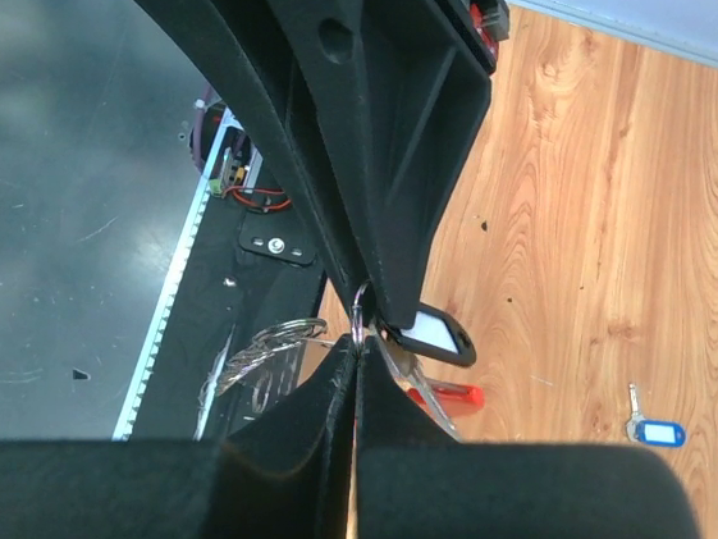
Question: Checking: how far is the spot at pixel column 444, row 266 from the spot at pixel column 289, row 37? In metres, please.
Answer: distance from the spot at pixel column 444, row 266 to the spot at pixel column 289, row 37 is roughly 0.402 metres

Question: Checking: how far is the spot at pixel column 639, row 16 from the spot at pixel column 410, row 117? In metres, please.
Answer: distance from the spot at pixel column 639, row 16 to the spot at pixel column 410, row 117 is roughly 0.611 metres

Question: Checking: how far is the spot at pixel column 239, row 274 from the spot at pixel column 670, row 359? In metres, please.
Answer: distance from the spot at pixel column 239, row 274 to the spot at pixel column 670, row 359 is roughly 0.409 metres

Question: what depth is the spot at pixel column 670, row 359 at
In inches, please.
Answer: The distance from the camera to the spot at pixel column 670, row 359 is 20.1 inches.

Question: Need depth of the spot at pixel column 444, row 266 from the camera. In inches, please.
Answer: In camera coordinates, the spot at pixel column 444, row 266 has a depth of 20.1 inches.

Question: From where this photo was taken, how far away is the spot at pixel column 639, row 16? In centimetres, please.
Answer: Looking through the camera, the spot at pixel column 639, row 16 is about 61.5 centimetres away.

